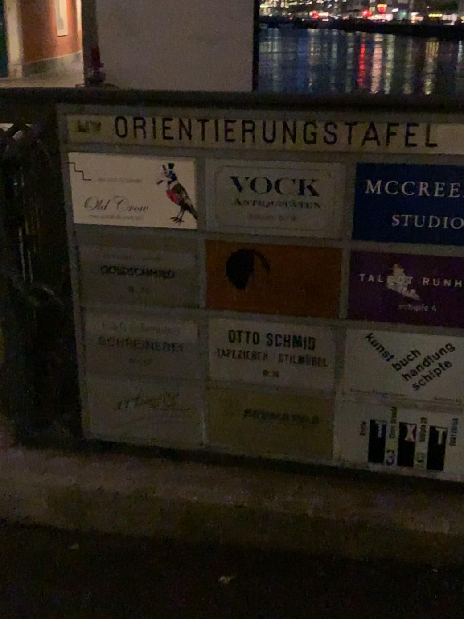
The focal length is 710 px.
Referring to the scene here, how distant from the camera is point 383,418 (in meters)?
1.80

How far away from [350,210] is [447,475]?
732 mm

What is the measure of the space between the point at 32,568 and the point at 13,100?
120cm

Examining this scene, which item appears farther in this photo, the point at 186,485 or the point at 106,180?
the point at 186,485

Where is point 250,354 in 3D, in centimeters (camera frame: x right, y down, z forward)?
(5, 12, 182)

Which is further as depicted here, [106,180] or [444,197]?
[106,180]

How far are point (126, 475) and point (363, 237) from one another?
923mm

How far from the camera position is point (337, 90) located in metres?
1.62

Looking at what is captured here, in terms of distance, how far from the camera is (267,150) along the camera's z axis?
161 centimetres

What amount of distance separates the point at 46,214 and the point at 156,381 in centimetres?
53

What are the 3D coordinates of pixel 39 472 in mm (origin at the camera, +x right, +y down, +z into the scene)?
(-535, 451, 2013)

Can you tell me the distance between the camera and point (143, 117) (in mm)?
1648

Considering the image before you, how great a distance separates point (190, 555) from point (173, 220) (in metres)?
0.88

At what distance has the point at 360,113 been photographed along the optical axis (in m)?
1.53

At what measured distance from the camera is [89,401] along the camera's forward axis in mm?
1981

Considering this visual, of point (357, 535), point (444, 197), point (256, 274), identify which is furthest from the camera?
point (357, 535)

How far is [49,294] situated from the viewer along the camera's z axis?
1990mm

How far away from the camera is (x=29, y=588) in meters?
1.81

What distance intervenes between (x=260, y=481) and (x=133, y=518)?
37 centimetres

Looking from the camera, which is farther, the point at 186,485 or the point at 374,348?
the point at 186,485

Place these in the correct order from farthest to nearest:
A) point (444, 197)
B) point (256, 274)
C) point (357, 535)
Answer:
1. point (357, 535)
2. point (256, 274)
3. point (444, 197)

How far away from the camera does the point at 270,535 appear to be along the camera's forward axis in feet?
6.21

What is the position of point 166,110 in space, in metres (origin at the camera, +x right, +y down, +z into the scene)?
(-0.15, -0.46, 1.63)
